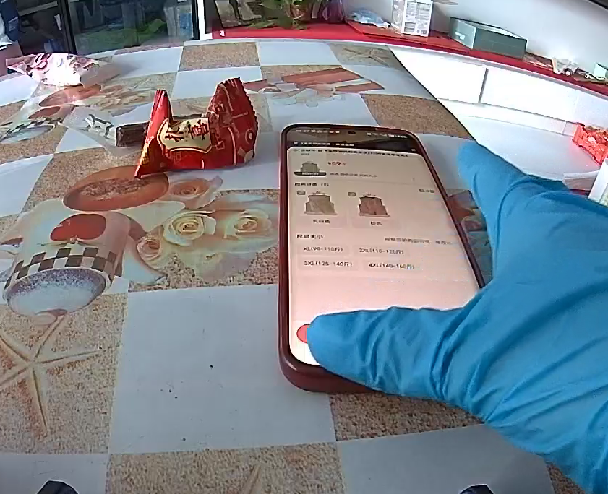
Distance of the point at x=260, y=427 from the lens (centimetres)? The point at x=260, y=427 sits about 12.6 centimeters away.
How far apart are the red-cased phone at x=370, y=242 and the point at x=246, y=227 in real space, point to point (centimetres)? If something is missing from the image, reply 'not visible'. 5.6 centimeters
